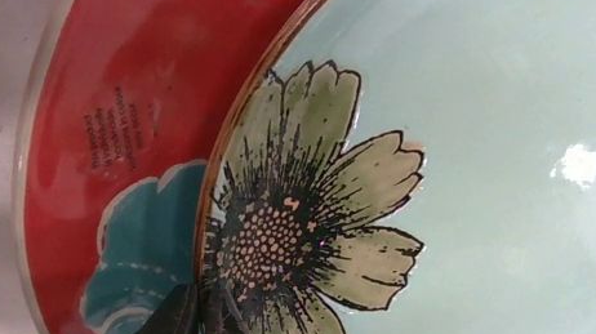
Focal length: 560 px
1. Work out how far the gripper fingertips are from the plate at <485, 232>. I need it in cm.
approx 9.7 cm
